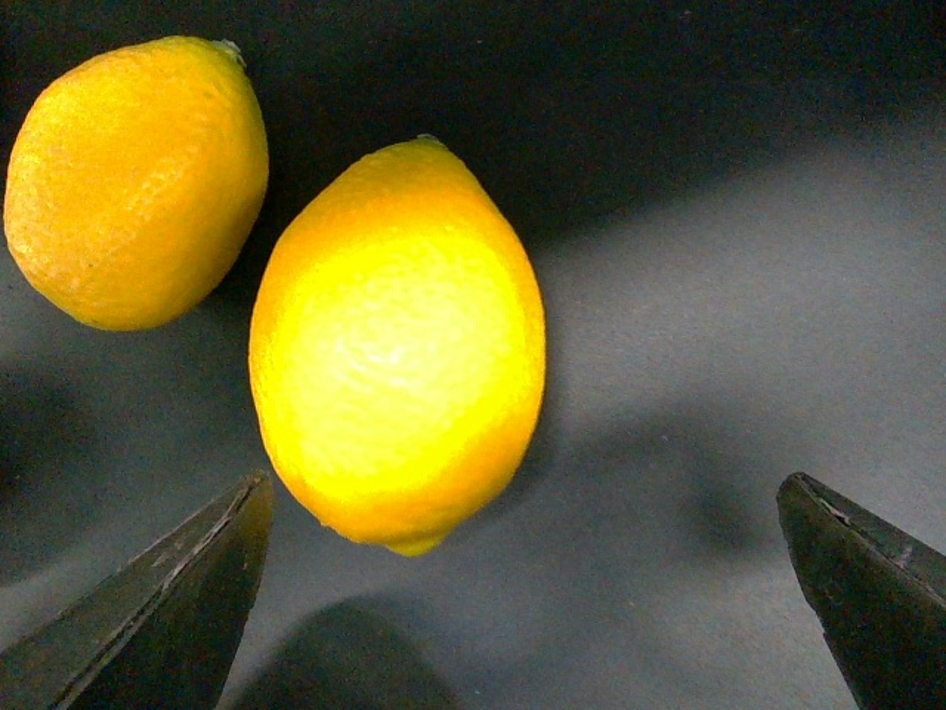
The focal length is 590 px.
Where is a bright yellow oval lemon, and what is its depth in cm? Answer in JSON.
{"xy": [395, 342], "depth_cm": 10.4}
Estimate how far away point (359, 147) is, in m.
0.178
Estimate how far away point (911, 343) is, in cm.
14.6
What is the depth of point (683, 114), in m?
0.160
